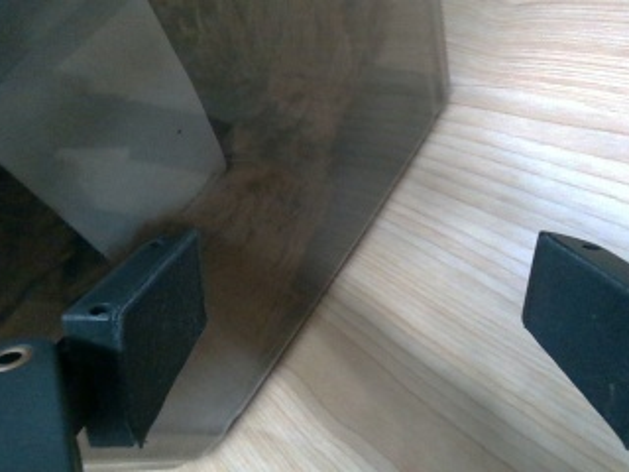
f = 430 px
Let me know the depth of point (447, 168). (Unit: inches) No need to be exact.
7
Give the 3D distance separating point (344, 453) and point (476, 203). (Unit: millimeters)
96
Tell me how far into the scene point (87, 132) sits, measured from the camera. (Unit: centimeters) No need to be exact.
7
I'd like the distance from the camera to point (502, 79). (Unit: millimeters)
178
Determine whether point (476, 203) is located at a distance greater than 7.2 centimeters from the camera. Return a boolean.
True
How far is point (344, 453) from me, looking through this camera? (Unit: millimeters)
132
